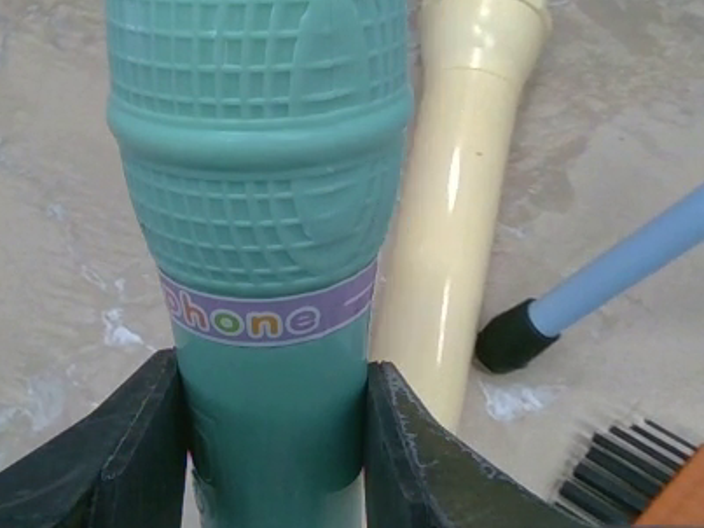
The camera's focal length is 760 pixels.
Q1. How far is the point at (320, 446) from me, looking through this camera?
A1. 13.2 cm or so.

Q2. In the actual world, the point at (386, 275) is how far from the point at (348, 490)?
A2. Straight line: 12.2 cm.

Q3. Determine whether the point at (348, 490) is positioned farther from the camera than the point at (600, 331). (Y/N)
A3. N

